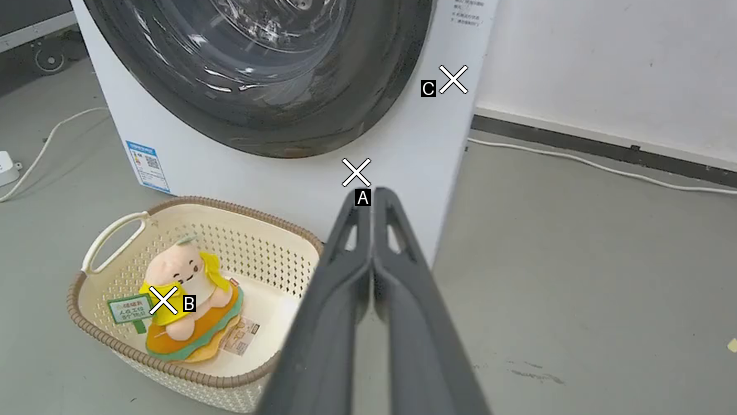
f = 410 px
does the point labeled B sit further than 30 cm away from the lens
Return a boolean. True
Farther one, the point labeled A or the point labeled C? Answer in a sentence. It would be the point labeled A.
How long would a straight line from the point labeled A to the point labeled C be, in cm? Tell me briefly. ~20.5 cm
